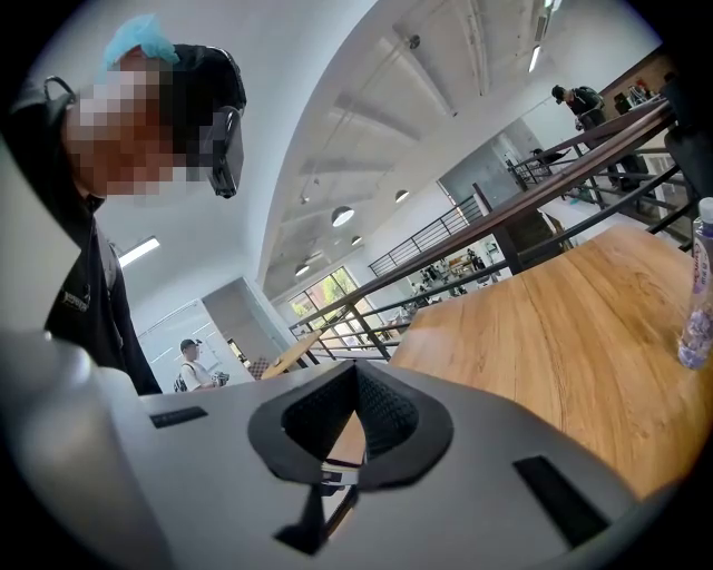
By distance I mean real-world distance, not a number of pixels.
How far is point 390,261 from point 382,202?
2.532 metres

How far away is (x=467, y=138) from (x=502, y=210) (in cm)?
572.7

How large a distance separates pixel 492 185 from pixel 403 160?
3031 millimetres

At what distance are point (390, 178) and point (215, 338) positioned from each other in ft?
22.160

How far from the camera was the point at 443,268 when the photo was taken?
21.535ft

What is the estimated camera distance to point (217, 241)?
2.589 m

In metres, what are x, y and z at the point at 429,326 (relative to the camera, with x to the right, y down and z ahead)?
(0.295, 0.189, 0.650)

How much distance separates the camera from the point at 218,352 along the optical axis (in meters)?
2.091

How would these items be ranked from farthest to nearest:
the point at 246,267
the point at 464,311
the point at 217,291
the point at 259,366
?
the point at 259,366, the point at 246,267, the point at 217,291, the point at 464,311

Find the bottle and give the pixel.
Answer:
(696, 291)

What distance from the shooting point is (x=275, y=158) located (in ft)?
3.467

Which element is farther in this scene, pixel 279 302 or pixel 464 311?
pixel 279 302

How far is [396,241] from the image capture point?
6.918 metres

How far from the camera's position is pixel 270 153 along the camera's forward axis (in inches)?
42.16

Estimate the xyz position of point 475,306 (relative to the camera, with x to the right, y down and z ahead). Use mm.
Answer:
(437, 96, 550)

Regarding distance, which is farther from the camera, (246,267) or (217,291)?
(246,267)

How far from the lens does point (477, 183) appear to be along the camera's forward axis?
4.229 m

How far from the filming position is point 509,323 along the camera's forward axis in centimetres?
37.3
